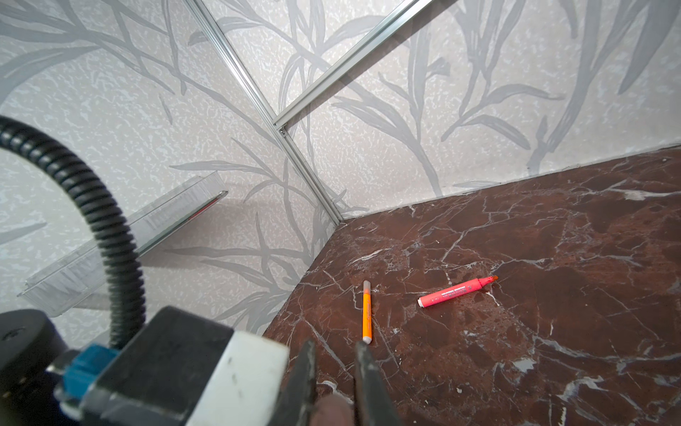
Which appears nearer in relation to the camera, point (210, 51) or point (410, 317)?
point (410, 317)

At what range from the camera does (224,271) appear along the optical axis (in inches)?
25.52

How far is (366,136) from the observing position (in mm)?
678

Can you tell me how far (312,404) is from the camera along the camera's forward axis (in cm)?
6.3

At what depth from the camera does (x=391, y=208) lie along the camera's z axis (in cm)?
73.8

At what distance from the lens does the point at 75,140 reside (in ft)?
1.62

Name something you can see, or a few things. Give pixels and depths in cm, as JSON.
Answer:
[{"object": "pale pen cap", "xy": [333, 407], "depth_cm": 6.8}]

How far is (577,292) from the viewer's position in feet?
0.97

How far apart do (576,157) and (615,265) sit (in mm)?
266

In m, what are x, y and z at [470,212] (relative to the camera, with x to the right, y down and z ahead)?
(0.300, -0.006, 0.516)

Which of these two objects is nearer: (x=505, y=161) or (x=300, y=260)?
(x=505, y=161)

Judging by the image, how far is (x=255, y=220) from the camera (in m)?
0.73

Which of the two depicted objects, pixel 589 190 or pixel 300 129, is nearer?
pixel 589 190

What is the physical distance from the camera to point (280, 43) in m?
0.64

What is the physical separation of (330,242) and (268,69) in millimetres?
529

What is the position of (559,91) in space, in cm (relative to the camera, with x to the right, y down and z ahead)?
(40.7, -20.6, 42.7)

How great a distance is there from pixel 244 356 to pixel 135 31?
2.734 ft

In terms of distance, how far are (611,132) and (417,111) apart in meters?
0.34
